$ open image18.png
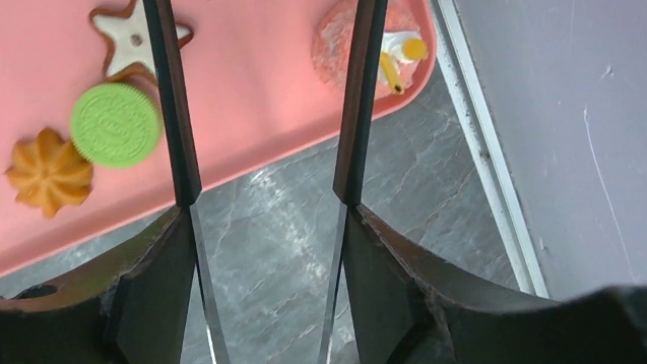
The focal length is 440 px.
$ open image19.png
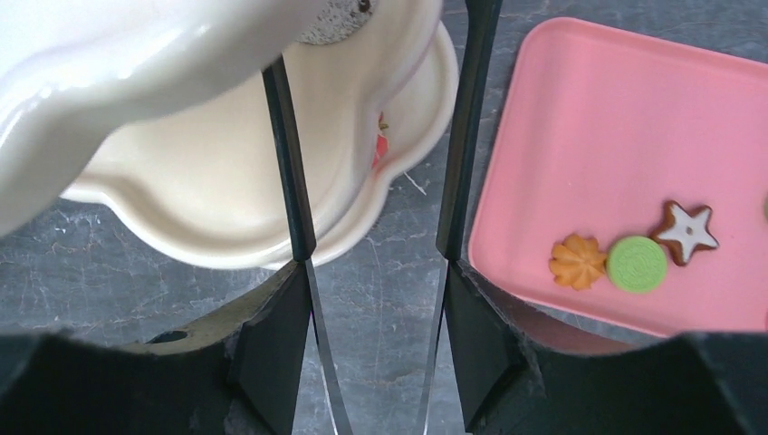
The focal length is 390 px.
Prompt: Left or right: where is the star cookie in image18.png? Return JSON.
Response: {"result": "left"}

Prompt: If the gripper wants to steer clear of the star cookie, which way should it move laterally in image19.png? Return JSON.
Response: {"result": "left"}

